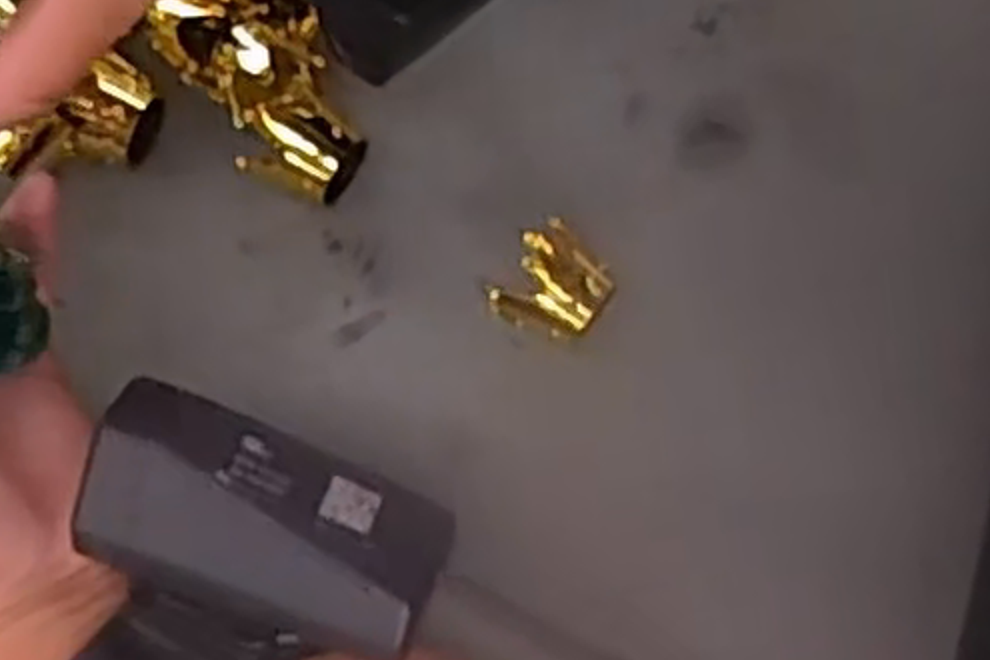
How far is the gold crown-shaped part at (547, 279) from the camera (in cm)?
35.8
